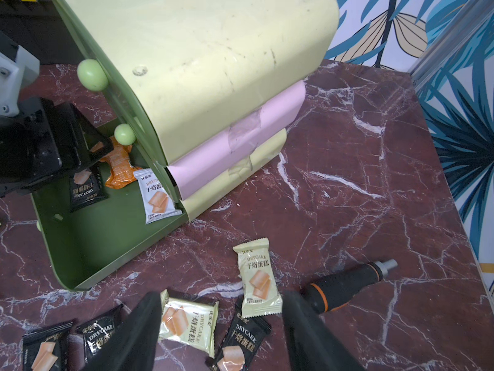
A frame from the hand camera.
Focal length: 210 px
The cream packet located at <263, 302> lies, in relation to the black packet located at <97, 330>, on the right side of it in the image.
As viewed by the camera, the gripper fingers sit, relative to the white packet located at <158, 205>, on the right.
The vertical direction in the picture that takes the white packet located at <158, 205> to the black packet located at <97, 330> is down.
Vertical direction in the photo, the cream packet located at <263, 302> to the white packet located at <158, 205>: up.
